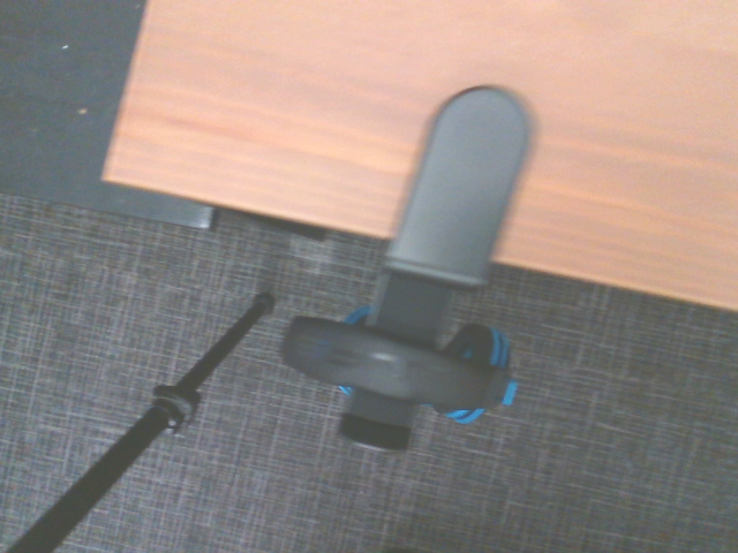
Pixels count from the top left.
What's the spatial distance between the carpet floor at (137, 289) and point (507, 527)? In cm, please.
63.7cm
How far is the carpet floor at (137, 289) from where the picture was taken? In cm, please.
102.5cm
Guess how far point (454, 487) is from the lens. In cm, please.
101.5cm
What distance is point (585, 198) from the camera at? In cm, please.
25.4cm
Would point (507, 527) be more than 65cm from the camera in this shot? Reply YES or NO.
YES
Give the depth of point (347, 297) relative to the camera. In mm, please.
1011mm
